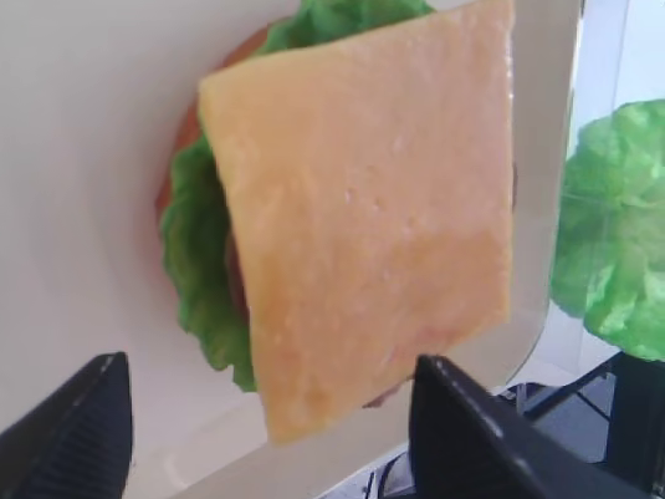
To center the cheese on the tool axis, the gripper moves 2.2 centimeters to the right and 2.7 centimeters up.
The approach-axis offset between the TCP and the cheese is 2.9 centimeters.
